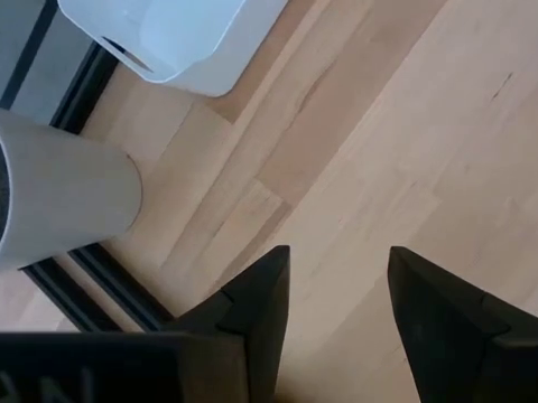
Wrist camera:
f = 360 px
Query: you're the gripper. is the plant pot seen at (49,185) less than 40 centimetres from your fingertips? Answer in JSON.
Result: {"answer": true}
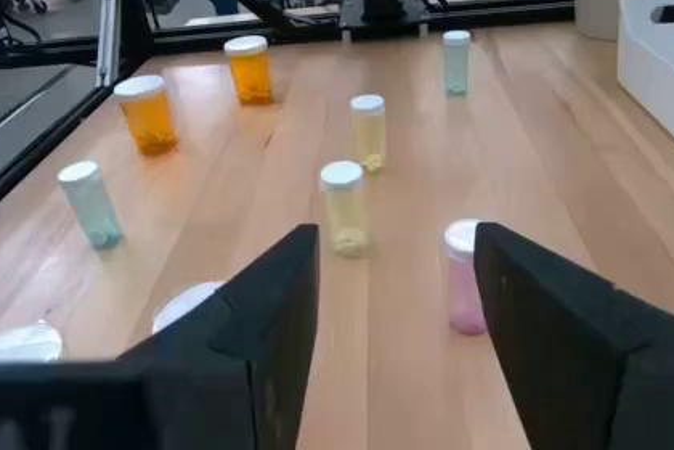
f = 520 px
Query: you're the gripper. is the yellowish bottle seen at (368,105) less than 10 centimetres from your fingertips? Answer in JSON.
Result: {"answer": false}
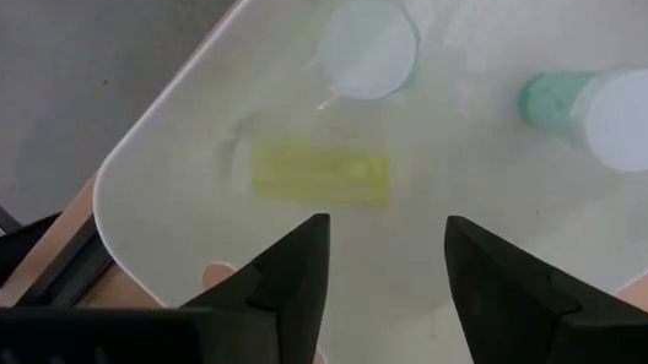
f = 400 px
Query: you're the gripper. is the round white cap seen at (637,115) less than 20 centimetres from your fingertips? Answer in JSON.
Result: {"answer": true}
